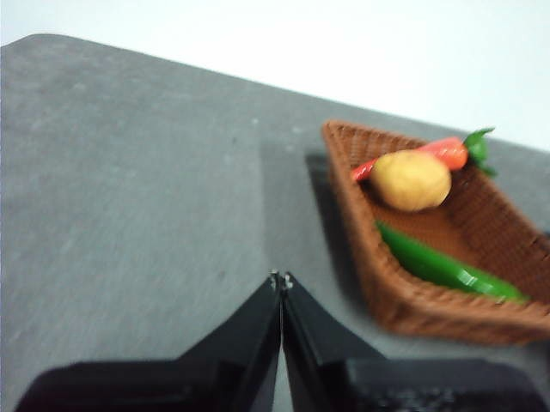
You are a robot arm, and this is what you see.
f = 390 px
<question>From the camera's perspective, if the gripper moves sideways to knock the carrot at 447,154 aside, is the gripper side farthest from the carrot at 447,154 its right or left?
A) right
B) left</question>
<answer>B) left</answer>
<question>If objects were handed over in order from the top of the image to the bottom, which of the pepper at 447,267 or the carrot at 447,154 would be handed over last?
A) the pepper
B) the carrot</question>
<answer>A) the pepper</answer>
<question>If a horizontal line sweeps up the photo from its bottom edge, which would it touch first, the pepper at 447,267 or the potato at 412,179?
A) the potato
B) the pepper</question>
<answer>B) the pepper</answer>
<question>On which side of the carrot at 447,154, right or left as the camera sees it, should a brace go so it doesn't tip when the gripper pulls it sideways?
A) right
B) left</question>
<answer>B) left</answer>
